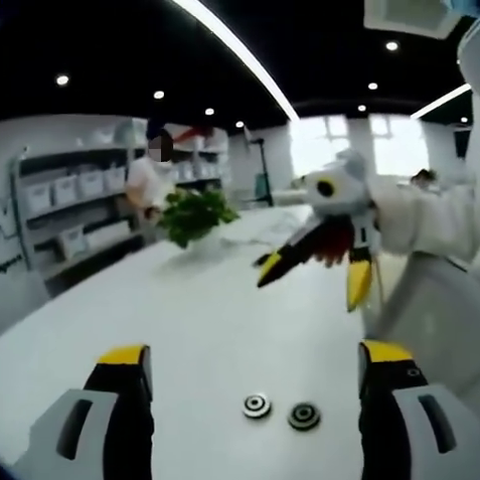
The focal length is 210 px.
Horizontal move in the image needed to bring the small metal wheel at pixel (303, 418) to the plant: left.
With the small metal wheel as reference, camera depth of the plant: farther.
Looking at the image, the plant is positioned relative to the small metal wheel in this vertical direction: up.
